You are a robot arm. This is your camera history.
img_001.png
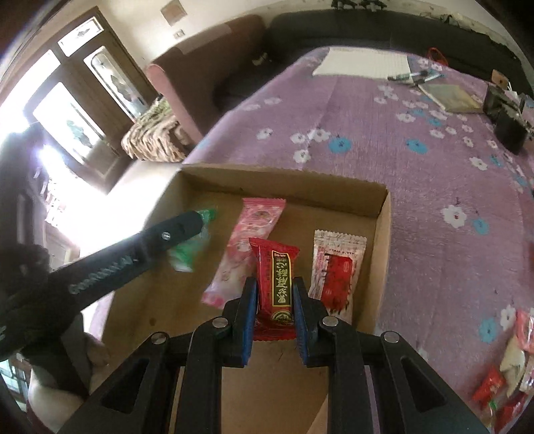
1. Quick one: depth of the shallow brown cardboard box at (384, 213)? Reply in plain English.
Somewhere near 12.1 centimetres.
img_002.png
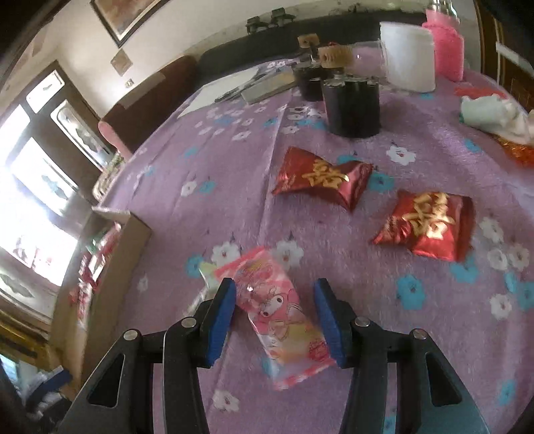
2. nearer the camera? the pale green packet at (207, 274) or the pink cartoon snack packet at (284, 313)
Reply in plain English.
It looks like the pink cartoon snack packet is nearer.
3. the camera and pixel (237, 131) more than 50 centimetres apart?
No
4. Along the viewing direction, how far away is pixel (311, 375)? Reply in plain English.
Around 9.2 centimetres.
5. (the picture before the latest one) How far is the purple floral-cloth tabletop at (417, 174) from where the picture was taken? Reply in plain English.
Somewhere near 15.1 centimetres.
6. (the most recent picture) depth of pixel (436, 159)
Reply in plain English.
12.8 centimetres.
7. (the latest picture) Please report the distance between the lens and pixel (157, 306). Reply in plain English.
The depth is 15.6 centimetres.
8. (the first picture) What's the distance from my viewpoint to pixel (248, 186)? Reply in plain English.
17.7 centimetres from the camera.
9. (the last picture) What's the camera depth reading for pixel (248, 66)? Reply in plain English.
About 104.5 centimetres.
